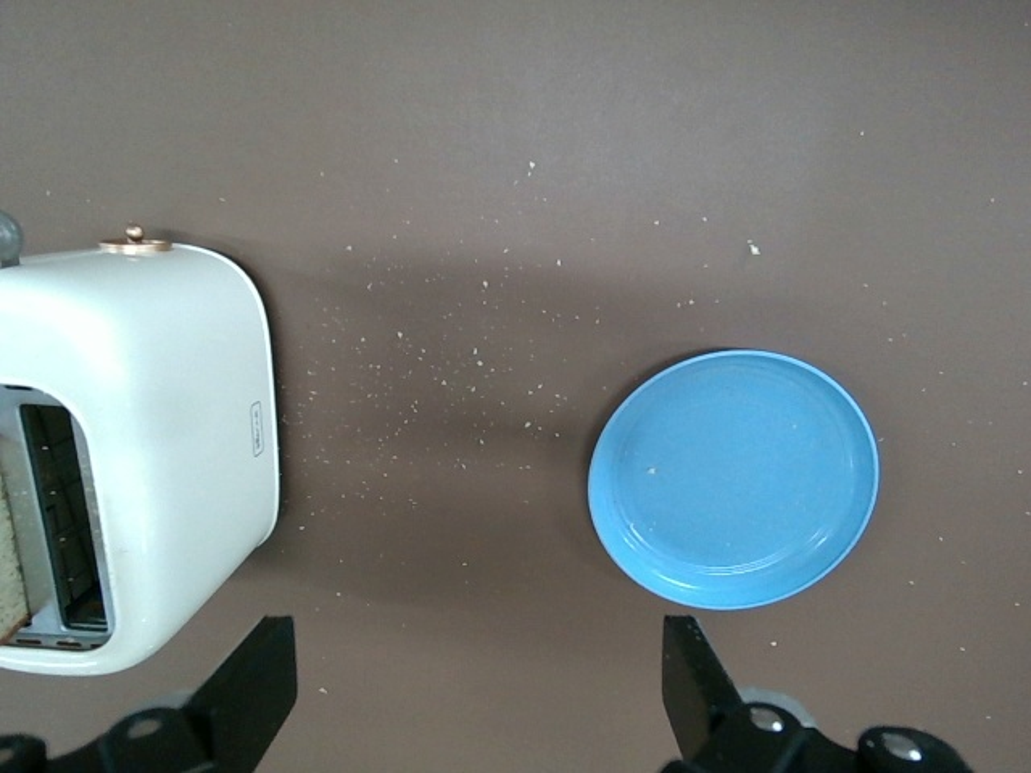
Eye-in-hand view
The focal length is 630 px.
**the round blue plate how wide
a: 19.9 cm b: 35.1 cm c: 62.1 cm**
a

**Give me the range from the camera to the white rounded toaster.
a: 30.4 cm b: 13.9 cm c: 6.4 cm**
a

**How far back from the lens is the round blue plate?
a: 12.7 cm b: 23.9 cm c: 45.0 cm**
c

